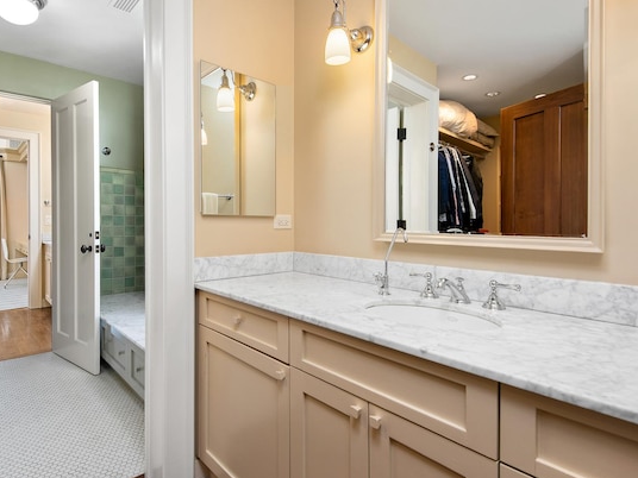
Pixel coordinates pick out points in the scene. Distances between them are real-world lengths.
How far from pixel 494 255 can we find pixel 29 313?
5.05m

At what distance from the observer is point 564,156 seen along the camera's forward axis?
119 centimetres

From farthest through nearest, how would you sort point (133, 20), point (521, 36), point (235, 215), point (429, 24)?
point (133, 20) → point (235, 215) → point (429, 24) → point (521, 36)

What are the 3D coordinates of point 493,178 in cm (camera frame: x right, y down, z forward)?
(62, -21, 136)

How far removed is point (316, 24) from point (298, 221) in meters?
1.01

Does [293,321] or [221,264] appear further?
[221,264]

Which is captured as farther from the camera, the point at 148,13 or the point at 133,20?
the point at 133,20

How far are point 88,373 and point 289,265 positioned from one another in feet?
6.22

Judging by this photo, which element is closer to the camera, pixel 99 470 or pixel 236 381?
pixel 236 381

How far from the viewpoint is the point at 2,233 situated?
21.3 ft

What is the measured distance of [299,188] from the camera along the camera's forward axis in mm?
2019

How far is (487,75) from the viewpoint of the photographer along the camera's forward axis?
1.37 meters

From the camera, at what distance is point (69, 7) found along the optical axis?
2386 mm

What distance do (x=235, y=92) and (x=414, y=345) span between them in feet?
4.80

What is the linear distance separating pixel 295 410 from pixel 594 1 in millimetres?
1479

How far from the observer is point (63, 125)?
9.43ft

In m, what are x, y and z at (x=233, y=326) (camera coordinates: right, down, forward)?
(-0.33, 0.34, 1.41)

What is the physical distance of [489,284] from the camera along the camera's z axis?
51.0 inches

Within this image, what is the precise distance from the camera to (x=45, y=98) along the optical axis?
10.2ft

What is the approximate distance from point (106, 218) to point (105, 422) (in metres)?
2.04

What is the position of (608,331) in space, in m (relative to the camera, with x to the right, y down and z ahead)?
(0.74, 0.24, 0.99)

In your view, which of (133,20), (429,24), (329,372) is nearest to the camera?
(329,372)

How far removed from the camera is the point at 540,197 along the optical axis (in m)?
1.24
